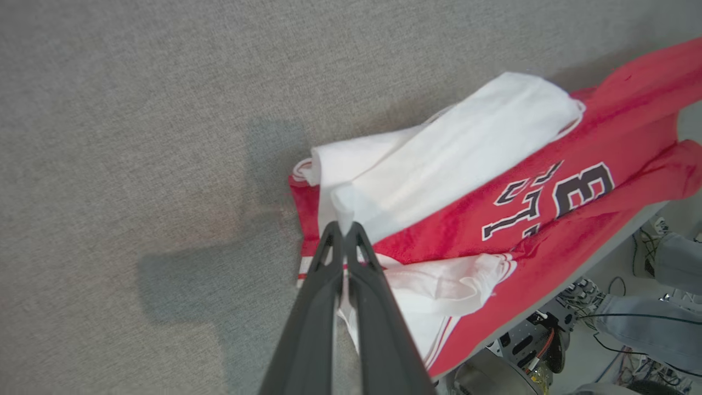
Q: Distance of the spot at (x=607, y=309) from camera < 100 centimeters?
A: Yes.
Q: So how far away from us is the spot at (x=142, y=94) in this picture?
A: 14.6 centimeters.
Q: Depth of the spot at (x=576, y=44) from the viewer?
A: 26.3 centimeters.
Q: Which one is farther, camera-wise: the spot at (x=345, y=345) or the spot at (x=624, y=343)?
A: The spot at (x=624, y=343).
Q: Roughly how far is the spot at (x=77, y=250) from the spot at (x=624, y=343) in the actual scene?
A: 95.8 centimeters.
